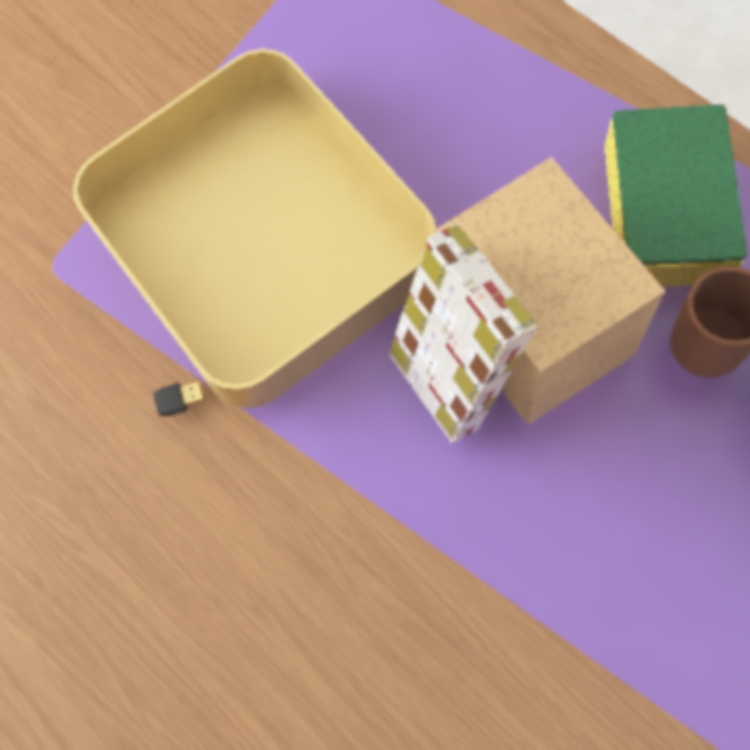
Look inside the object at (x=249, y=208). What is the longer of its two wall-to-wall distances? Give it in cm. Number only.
20

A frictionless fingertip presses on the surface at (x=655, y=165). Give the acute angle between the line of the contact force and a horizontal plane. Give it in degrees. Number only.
90

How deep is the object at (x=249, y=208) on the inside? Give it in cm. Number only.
4

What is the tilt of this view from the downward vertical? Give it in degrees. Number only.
20

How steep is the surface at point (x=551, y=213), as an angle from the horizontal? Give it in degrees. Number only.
0

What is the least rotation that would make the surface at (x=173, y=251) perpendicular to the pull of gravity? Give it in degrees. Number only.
0

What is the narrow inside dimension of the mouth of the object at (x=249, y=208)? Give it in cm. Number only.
17

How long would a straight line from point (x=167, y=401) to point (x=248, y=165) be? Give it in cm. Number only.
18

